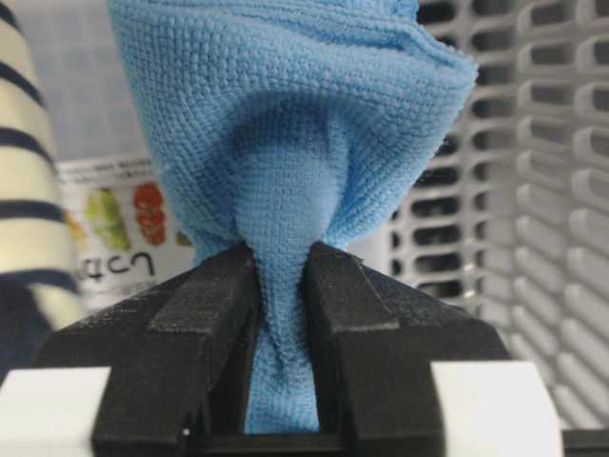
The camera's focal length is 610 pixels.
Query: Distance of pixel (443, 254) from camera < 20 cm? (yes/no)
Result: No.
